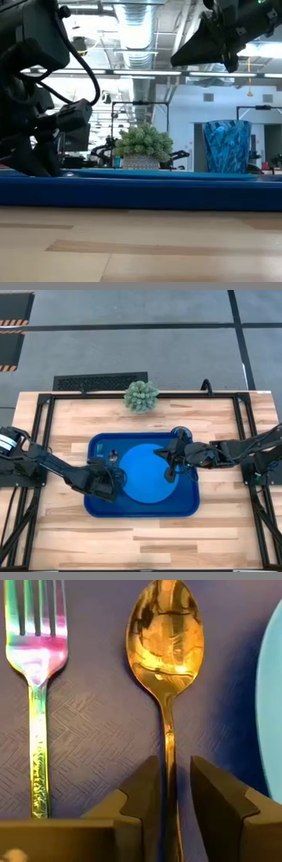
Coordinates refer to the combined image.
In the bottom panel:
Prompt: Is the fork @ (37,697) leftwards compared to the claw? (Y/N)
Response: Y

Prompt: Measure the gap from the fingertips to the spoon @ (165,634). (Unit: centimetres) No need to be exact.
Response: Looks like 6 cm.

